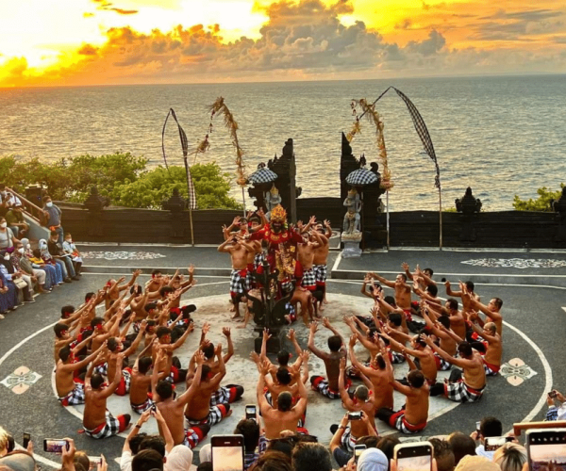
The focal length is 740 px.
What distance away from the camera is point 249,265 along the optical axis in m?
16.6

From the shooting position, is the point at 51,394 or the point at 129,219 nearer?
the point at 51,394

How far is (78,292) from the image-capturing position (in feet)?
65.9

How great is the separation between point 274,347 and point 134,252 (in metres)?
10.0

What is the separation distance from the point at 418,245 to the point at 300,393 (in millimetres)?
13012

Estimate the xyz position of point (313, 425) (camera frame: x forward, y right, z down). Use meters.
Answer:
(12.38, 0.51, 3.18)

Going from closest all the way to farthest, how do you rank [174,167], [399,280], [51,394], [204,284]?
[51,394] < [399,280] < [204,284] < [174,167]

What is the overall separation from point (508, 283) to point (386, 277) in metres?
3.25

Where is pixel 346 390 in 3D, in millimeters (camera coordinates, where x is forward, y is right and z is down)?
(12016, 1032, 2516)

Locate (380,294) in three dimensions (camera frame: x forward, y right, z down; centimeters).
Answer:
(1562, 206, 124)

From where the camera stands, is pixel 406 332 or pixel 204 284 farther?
pixel 204 284

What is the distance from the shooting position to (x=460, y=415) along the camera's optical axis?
12.5 m

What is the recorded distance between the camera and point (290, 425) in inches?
415

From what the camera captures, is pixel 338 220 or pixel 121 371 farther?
pixel 338 220

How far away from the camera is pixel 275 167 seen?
23.5 metres

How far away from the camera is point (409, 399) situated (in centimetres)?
1149

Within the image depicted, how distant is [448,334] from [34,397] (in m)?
7.77

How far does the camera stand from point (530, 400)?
12859 millimetres

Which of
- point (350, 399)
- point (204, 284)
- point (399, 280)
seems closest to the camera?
point (350, 399)

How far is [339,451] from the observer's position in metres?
10.1

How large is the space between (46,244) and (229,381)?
907 cm

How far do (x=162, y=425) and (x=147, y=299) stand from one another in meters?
6.96

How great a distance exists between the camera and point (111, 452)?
11602mm
